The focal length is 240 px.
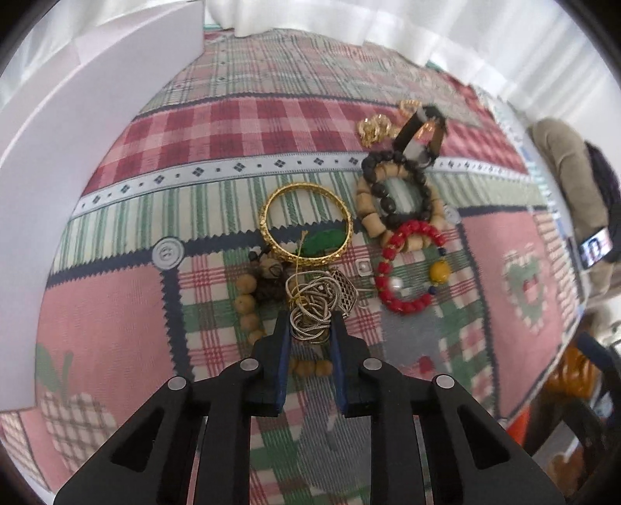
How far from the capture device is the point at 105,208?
137 millimetres

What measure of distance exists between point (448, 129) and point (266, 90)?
0.249 m

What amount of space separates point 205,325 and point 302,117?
199 mm

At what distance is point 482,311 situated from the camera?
0.567 feet

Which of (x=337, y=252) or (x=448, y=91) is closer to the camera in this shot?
(x=337, y=252)

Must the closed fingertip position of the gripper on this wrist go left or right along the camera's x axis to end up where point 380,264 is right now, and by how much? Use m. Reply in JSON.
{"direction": "right", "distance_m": 0.050}

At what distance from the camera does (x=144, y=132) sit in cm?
16.5

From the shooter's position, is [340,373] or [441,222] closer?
[340,373]

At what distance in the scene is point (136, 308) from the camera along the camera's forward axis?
0.123 meters

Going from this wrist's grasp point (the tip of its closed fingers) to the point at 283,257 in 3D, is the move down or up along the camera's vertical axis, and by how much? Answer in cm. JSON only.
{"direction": "up", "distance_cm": 3.4}

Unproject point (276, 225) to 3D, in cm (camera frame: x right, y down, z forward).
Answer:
(-2.2, -2.2, 16.2)

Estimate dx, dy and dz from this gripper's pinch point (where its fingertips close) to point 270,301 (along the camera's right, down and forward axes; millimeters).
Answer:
(-23, -8, 13)

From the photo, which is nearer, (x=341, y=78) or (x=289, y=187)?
(x=289, y=187)

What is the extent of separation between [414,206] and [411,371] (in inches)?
5.32

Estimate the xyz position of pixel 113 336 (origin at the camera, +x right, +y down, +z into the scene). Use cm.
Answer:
(-12.9, 5.3, 11.2)

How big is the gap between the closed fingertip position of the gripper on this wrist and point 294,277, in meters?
0.028

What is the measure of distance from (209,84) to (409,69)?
0.358 metres

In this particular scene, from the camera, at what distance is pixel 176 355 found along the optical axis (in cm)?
12.0

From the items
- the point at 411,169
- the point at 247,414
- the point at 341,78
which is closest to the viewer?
the point at 247,414

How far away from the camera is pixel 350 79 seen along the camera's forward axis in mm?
253

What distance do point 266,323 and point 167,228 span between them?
0.093m

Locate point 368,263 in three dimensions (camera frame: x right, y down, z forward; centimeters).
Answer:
(4.2, 0.4, 16.6)

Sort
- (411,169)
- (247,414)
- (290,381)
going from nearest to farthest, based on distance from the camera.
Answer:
(247,414), (290,381), (411,169)

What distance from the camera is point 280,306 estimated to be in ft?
0.475

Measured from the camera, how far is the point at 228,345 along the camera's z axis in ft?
0.427

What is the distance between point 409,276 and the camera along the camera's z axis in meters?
0.169

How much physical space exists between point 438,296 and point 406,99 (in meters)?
0.274
